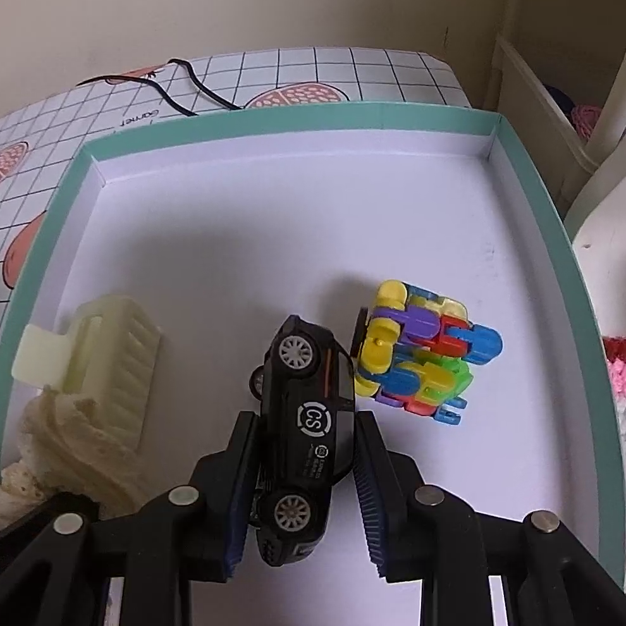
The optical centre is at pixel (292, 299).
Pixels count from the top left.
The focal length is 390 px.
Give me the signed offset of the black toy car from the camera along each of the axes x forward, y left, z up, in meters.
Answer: (0.107, -0.001, -0.020)
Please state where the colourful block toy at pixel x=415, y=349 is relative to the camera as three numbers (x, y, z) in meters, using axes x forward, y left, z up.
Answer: (0.107, -0.033, -0.010)
